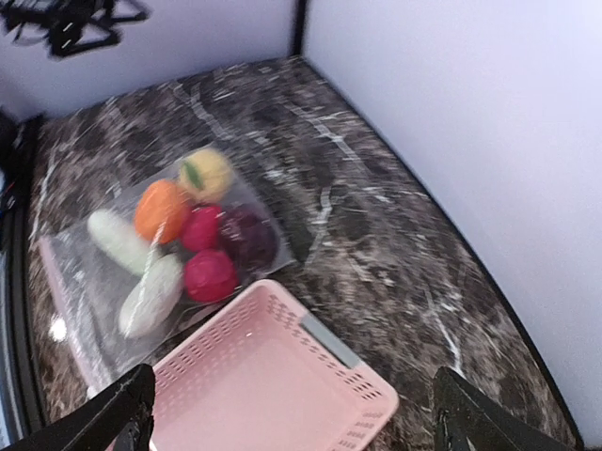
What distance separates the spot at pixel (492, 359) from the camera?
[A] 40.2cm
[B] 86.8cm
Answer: A
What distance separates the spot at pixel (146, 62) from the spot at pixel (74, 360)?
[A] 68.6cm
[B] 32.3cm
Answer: A
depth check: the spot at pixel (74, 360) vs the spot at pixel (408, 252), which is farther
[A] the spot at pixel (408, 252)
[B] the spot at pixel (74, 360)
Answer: A
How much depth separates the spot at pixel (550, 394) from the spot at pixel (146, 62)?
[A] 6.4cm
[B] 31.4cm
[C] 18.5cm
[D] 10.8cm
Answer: B
